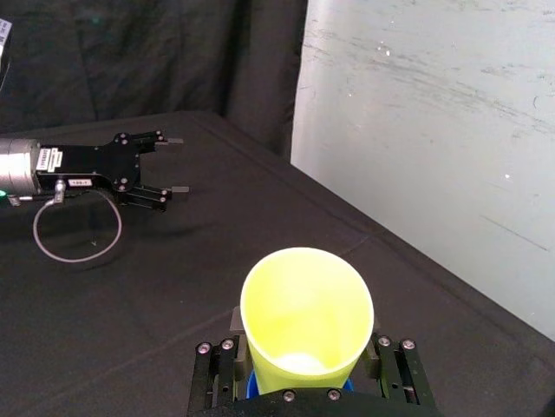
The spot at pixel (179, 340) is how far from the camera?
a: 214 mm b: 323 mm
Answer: b: 323 mm
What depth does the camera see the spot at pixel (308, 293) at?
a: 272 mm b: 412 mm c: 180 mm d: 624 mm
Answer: c: 180 mm
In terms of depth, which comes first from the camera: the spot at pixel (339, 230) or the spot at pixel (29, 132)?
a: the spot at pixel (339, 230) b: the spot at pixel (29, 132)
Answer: a: the spot at pixel (339, 230)
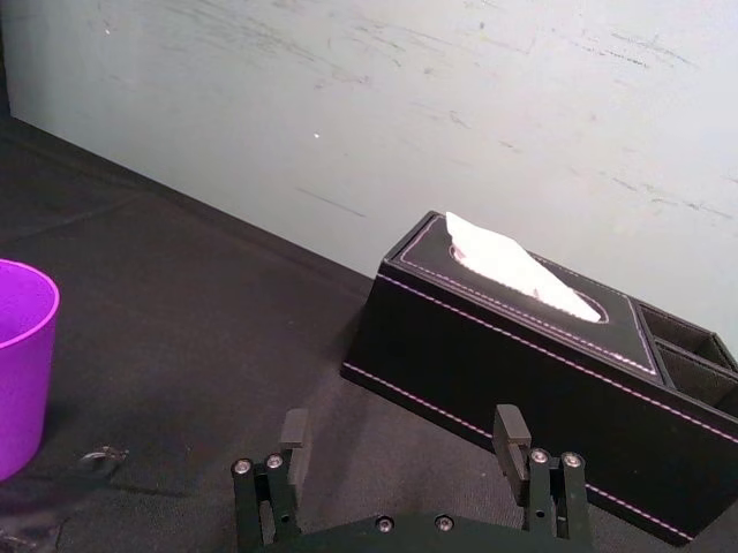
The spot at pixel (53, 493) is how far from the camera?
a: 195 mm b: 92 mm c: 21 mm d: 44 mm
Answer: a: 195 mm
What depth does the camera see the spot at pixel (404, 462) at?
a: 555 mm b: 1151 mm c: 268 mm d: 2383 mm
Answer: c: 268 mm
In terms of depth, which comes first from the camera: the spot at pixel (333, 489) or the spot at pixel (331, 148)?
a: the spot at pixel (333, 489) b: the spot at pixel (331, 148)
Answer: a: the spot at pixel (333, 489)
